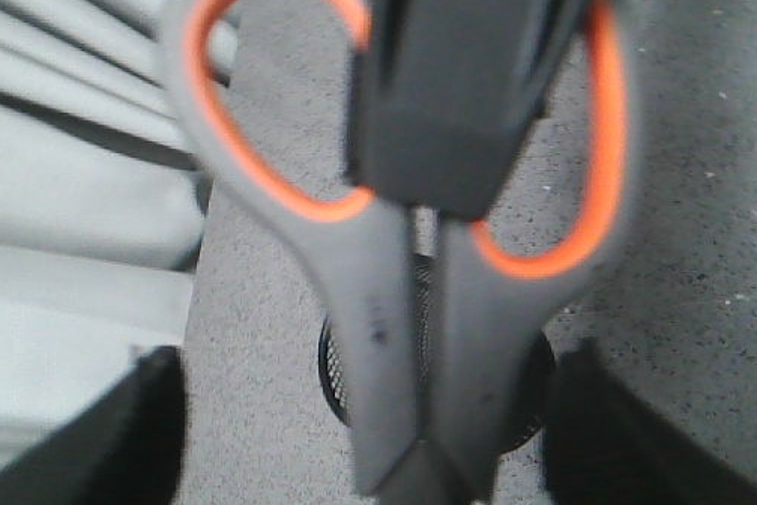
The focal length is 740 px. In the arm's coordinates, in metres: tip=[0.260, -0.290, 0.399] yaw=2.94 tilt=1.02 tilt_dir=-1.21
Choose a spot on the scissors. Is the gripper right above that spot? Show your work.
Scissors: pixel (391, 311)
Where the gripper would land: (366, 401)
Offset right in the picture ≈ 0.014 m
Offset up in the picture ≈ 0.009 m
Picture right, in the arm's axes = (cos(yaw), sin(yaw)) = (cos(2.94), sin(2.94)) = (-0.980, 0.200)
Picture up, in the arm's axes = (-sin(yaw), cos(yaw)) = (-0.200, -0.980)
Move = offset right · picture right + offset up · picture up = 0.014 · (-0.980, 0.200) + 0.009 · (-0.200, -0.980) = (-0.016, -0.006) m
Target = tip + move = (0.260, -0.290) + (-0.016, -0.006) = (0.244, -0.296) m
Distance to move = √((-0.016)² + (-0.006)²) = 0.017 m
Lined up (within 0.02 m)? 0.017 < 0.02, so yes
